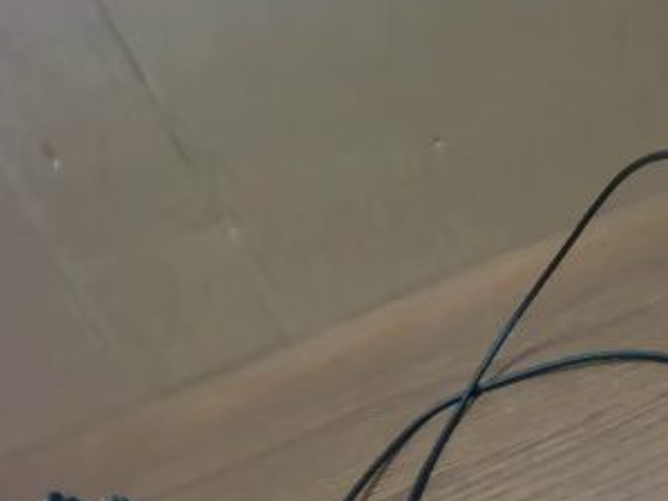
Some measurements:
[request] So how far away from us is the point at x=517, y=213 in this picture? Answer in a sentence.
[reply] Seen from the camera, the point at x=517, y=213 lies at a depth of 61.2 centimeters.
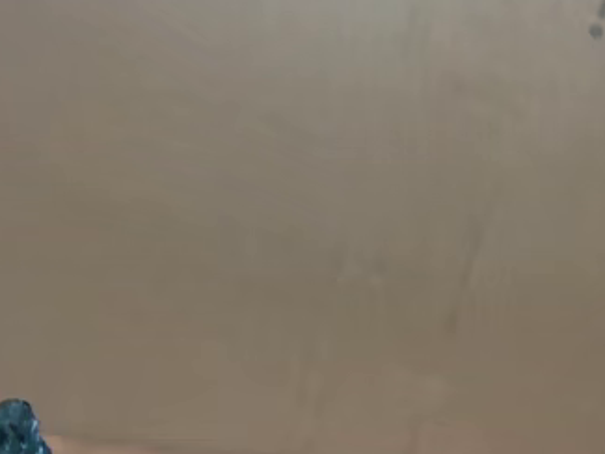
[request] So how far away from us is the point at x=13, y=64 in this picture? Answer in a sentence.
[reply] Seen from the camera, the point at x=13, y=64 lies at a depth of 53.6 centimeters.
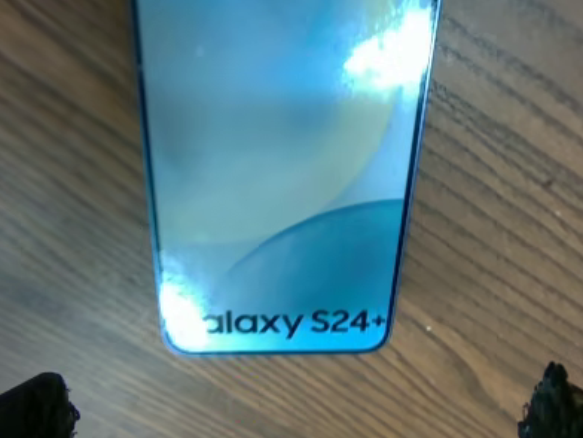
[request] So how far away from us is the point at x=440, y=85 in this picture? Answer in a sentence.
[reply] Seen from the camera, the point at x=440, y=85 lies at a depth of 13.6 centimeters.
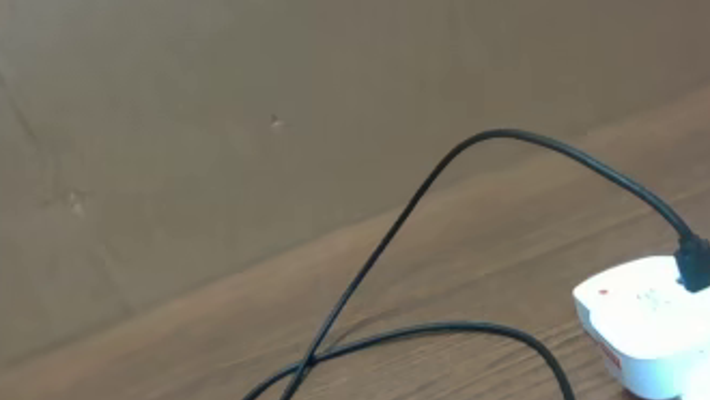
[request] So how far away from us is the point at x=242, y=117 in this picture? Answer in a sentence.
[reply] Seen from the camera, the point at x=242, y=117 lies at a depth of 59.8 centimeters.
